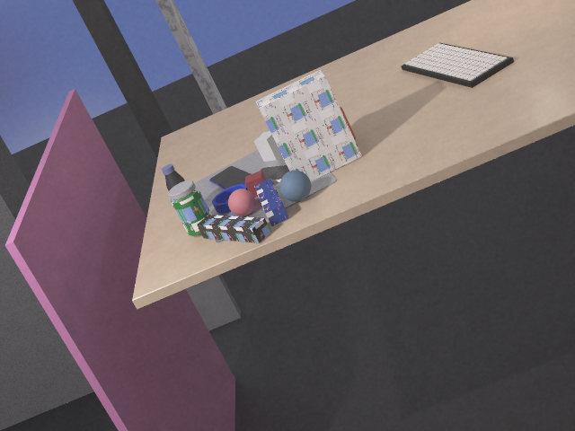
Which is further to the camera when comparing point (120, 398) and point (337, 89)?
point (337, 89)

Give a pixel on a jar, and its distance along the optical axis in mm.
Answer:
(189,206), 2839 mm

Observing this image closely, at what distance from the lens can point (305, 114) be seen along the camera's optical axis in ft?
9.219

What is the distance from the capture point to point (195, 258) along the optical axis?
2781mm

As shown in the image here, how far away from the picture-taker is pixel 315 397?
12.249 ft

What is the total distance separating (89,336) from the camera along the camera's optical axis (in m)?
2.870

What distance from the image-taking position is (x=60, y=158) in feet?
10.535

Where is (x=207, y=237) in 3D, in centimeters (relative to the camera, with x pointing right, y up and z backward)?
(-18.6, -5.1, -283.8)

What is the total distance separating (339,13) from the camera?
7253 mm

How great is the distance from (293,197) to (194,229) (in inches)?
10.21

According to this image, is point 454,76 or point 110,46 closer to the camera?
point 454,76

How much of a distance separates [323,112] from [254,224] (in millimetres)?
321

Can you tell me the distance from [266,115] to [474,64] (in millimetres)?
579

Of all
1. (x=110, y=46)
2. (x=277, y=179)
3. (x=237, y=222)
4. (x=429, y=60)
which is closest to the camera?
(x=237, y=222)

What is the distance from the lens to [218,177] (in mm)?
3135

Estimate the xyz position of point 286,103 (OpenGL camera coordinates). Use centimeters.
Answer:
(-0.3, 25.4, -279.4)

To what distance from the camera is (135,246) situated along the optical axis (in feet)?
11.627

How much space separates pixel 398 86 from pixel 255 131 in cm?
42.6

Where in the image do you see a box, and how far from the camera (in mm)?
[234,228], 2730 mm
